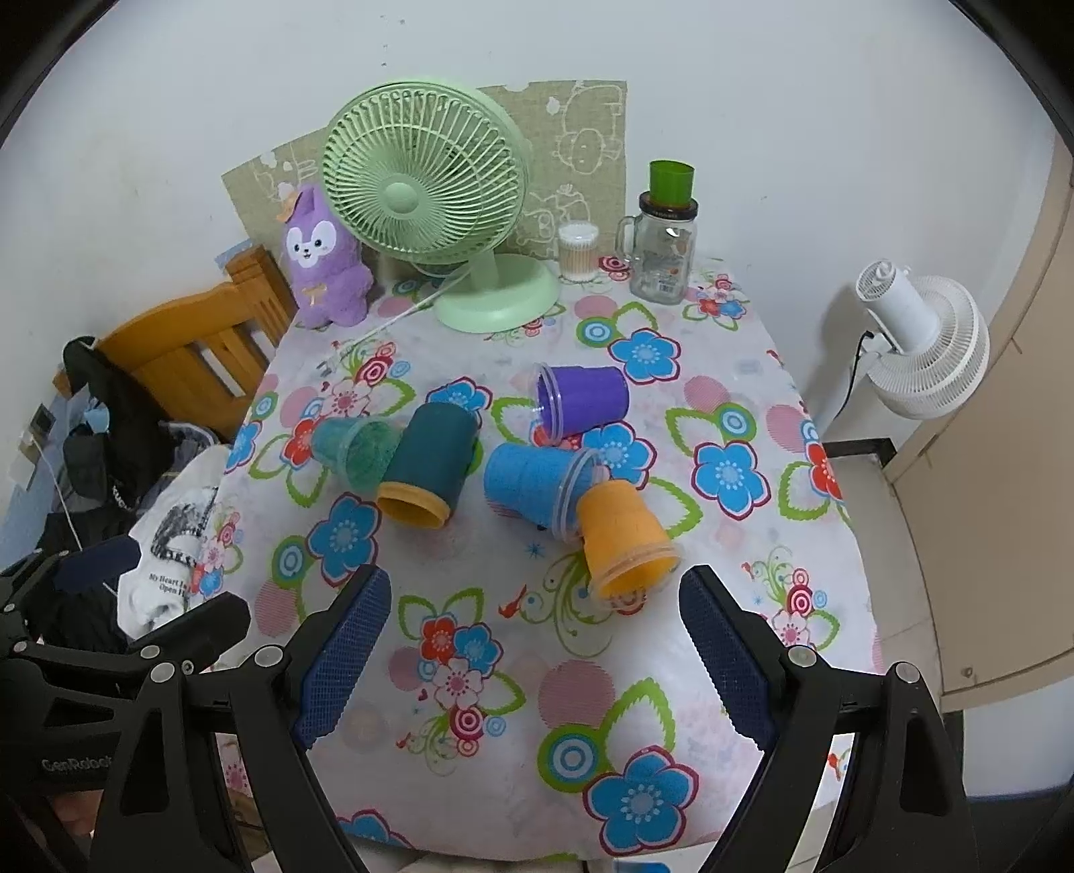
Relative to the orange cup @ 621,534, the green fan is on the left in the image.
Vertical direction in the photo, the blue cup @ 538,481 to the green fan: up.
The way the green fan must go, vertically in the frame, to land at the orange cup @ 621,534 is down.
